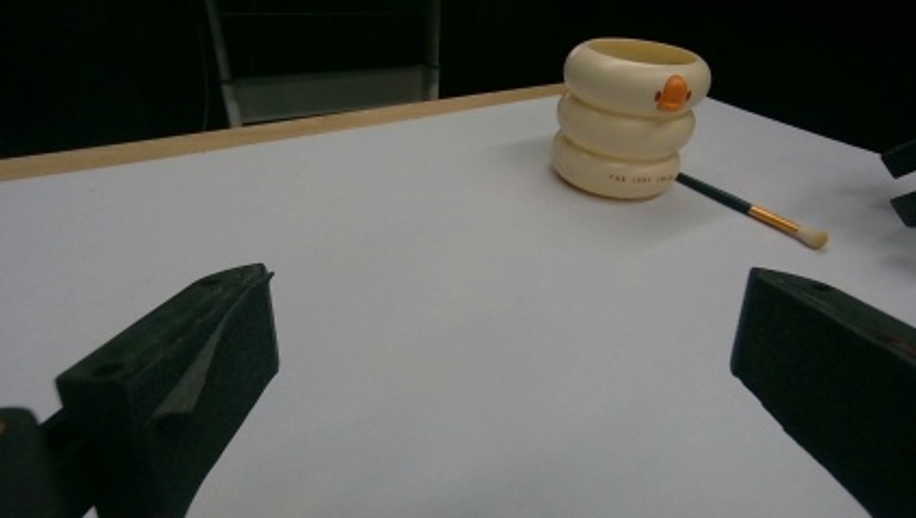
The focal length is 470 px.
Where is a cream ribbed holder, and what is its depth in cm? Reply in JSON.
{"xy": [638, 80], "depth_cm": 30.5}
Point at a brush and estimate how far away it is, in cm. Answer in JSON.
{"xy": [813, 236], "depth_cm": 32.2}
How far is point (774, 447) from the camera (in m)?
0.194
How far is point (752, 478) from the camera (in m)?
0.182
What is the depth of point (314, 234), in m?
0.298
